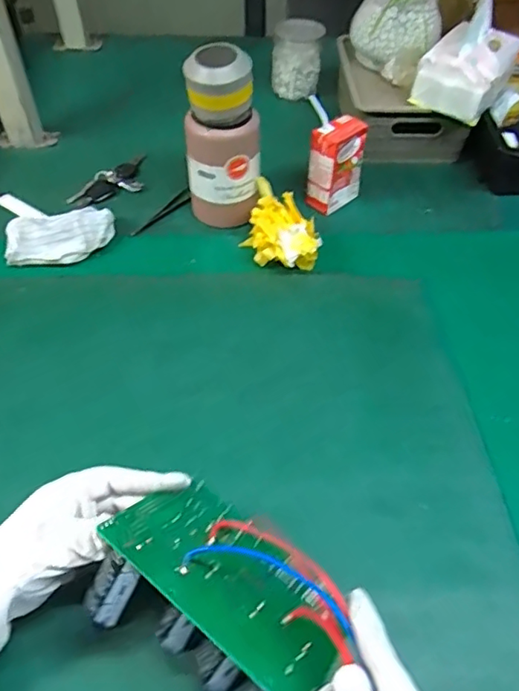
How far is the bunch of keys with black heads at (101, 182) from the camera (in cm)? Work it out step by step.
Edge pixels: (67, 204), (145, 155)
True size ≈ 13.0 cm
Apparent size = √((145 - 67)² + (204 - 155)²) = 92 px
Focal length ≈ 560 px
Depth = focal length × true size / apparent size = 560 × 13.0 / 92 = 79.1 cm
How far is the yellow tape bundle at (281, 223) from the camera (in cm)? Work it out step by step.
Edge pixels: (284, 192), (264, 266)
True size ≈ 9.4 cm
Apparent size = √((284 - 264)² + (266 - 192)²) = 77 px
Depth = focal length × true size / apparent size = 560 × 9.4 / 77 = 68.4 cm
